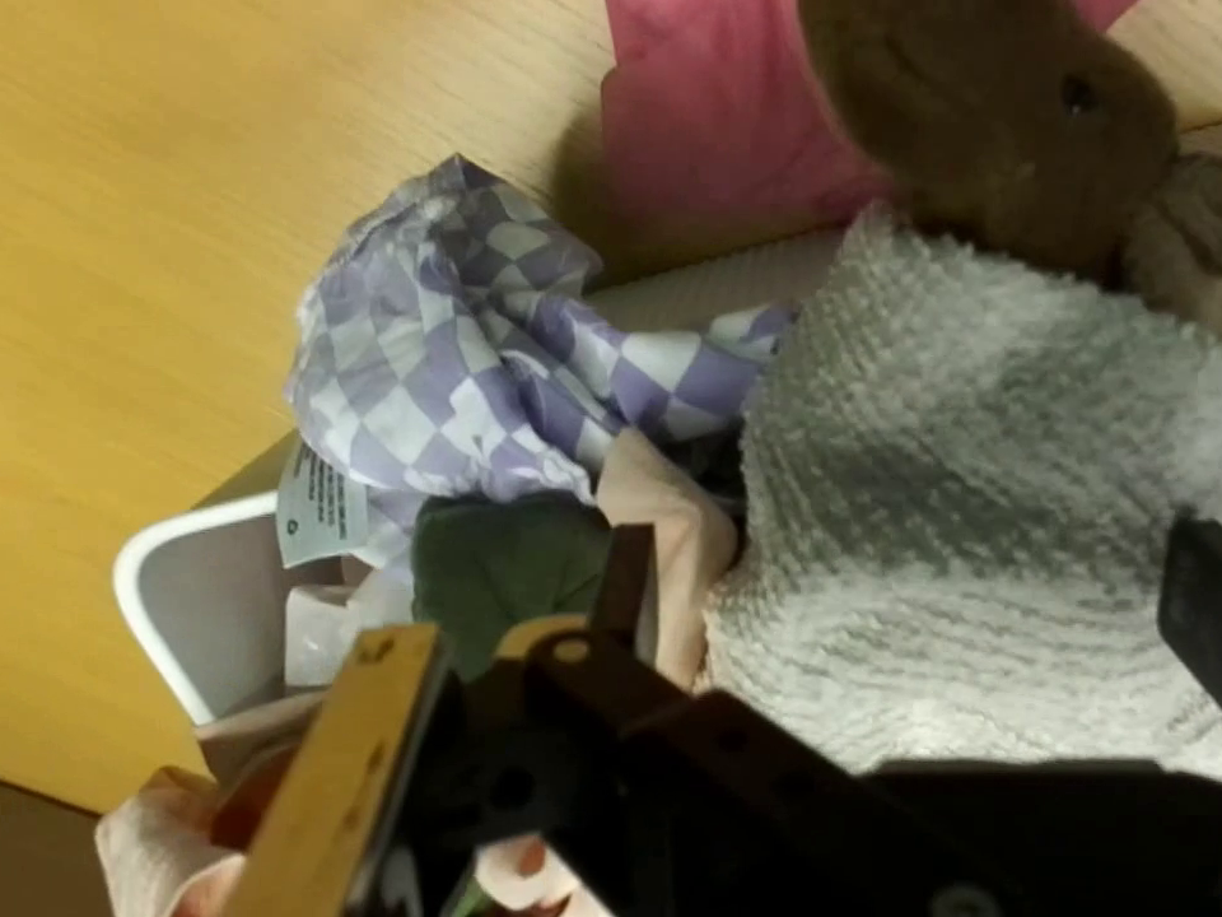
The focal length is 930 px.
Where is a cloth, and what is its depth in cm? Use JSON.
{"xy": [470, 386], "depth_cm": 20.4}
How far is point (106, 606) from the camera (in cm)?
44.4
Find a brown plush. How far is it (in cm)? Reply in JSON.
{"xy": [1001, 106], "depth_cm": 14.9}
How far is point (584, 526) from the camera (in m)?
0.21
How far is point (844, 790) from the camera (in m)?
0.08
